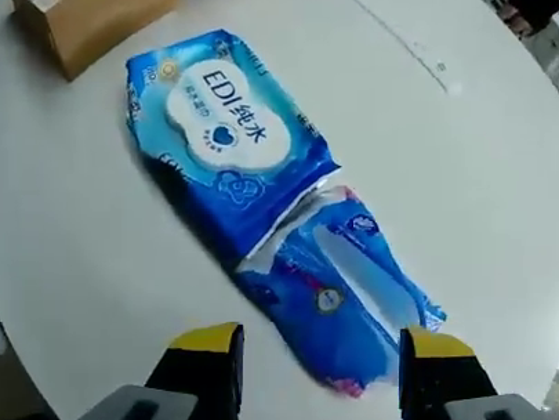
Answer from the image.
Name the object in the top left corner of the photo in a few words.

A brown cardboard box

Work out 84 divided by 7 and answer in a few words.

It's 12

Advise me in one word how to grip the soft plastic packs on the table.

Gently

Depth to the point at (x=482, y=318), please.

Estimated at 240 millimeters.

Measured from the camera, is the point at (x=247, y=18) farther than the point at (x=268, y=187)? Yes or no?

Yes

Would you say the blue wipes pack @ (x=213, y=133) sits under 500 millimeters away from the camera? Yes or no?

Yes

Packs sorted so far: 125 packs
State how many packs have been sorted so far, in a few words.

125 packs

At what distance from the camera does the point at (x=195, y=322) appear?

Close to 192 millimeters.

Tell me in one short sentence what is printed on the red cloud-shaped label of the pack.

The cloud-shaped label is white, not red, and it reads "EDI纯水".

